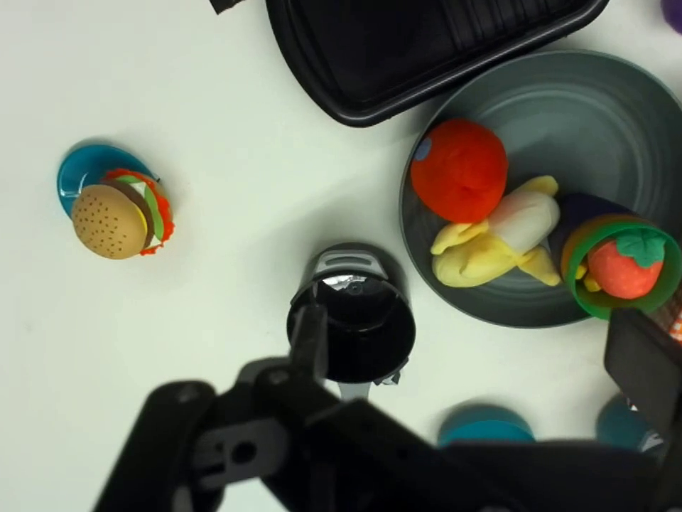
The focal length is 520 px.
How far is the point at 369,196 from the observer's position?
1.587ft

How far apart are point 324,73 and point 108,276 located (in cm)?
30.5

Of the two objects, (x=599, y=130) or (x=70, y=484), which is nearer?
(x=599, y=130)

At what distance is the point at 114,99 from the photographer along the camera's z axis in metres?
0.464

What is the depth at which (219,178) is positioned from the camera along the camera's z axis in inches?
19.22

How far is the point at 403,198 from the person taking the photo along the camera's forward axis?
445 millimetres

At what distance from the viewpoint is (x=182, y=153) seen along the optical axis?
18.93 inches

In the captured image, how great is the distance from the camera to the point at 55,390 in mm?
616

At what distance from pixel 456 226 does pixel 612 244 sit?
12.0cm

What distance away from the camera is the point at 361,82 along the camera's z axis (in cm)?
43.7

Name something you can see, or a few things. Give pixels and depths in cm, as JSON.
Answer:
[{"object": "tabletop", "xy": [212, 299], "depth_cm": 54.6}]

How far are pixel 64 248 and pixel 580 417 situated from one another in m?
0.576

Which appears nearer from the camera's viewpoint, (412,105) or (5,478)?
(412,105)

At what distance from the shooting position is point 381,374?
467 mm

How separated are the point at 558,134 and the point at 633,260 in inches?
5.36

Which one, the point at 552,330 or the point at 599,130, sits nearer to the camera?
the point at 599,130

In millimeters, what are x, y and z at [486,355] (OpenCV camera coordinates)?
(155, 106, 547)

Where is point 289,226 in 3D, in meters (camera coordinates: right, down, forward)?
(-0.049, -0.028, 0.503)
